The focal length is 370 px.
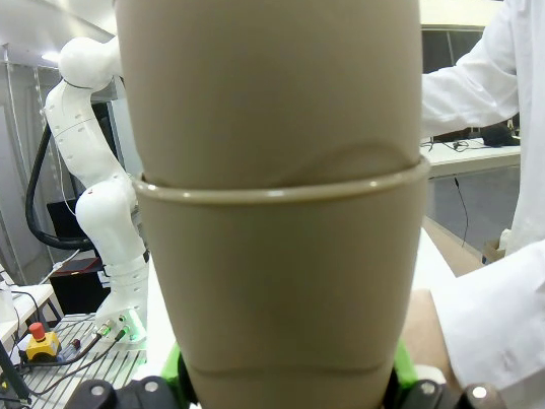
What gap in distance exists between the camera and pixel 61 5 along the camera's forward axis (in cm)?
249.6

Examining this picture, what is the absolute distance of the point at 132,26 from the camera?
0.211 ft

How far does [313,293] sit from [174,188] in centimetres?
3.5

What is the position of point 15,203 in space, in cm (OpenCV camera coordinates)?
(-296.1, -4.0, 346.1)

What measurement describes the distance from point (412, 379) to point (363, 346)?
1.19 inches

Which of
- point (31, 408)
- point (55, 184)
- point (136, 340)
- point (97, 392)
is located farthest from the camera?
point (55, 184)

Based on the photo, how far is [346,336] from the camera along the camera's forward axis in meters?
0.077

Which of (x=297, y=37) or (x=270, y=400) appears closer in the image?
(x=297, y=37)

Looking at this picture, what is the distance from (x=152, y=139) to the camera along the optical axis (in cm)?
7.1

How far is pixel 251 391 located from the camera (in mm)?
84

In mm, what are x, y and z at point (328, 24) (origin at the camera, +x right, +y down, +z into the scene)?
(10, -31, 57)

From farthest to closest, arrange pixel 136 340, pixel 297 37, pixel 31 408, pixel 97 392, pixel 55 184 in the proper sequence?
pixel 55 184, pixel 136 340, pixel 31 408, pixel 97 392, pixel 297 37

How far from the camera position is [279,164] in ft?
0.211

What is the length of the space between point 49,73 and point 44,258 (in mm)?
2586

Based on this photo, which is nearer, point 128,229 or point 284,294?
point 284,294

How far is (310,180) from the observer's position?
0.065m

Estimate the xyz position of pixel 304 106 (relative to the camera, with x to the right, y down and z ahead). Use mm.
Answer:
(6, -17, 61)

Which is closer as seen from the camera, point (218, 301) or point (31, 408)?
point (218, 301)

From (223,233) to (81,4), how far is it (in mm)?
3606

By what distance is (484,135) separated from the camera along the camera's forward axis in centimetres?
189.9

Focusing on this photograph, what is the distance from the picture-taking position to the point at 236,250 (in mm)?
69

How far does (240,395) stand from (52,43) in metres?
4.573

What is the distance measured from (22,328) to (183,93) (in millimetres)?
1068
